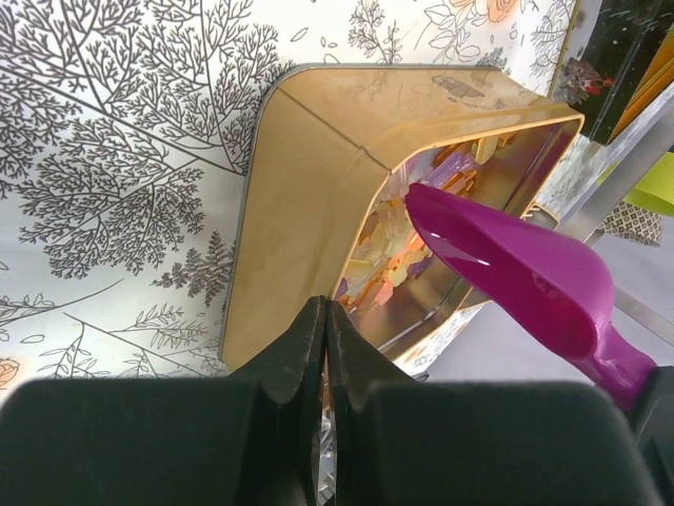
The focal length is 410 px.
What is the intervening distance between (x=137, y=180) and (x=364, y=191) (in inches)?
2.89

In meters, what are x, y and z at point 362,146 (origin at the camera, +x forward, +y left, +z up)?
(0.123, -0.010, 0.033)

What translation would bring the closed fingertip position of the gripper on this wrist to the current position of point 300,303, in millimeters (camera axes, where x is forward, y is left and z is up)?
(11, 10, 0)

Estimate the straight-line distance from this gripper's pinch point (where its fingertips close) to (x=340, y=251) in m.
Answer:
0.02

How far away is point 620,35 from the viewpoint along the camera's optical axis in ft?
0.82

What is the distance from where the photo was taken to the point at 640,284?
0.74m

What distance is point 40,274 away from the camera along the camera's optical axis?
0.430 ft

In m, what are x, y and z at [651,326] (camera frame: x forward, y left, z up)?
(0.471, -0.372, -0.080)

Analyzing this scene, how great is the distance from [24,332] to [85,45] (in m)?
0.10

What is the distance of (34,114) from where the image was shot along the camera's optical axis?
10.2 cm

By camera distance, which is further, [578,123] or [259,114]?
[578,123]

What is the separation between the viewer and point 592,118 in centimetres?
30.7

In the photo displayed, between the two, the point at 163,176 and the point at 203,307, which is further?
the point at 203,307

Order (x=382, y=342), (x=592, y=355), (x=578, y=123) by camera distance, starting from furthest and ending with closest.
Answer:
(x=382, y=342)
(x=578, y=123)
(x=592, y=355)

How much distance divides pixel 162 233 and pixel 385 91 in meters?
0.10

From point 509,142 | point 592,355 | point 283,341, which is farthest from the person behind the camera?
point 509,142

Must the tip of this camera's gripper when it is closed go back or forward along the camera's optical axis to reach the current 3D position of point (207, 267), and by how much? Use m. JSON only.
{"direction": "forward", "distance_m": 0.035}

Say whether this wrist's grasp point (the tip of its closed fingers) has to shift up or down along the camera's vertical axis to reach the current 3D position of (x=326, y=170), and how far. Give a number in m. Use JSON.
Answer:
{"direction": "up", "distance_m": 0.045}

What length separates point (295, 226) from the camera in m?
0.15

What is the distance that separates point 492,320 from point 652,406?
69.2cm

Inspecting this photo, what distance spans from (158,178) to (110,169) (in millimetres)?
16

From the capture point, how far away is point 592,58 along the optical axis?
0.27 metres

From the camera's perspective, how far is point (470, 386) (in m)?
0.03

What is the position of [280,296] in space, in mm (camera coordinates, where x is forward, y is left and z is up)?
(171, 20, -16)

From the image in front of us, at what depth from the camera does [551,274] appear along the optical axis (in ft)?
0.65

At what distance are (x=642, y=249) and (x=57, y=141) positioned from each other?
2.996 feet

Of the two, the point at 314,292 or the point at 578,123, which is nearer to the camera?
the point at 314,292
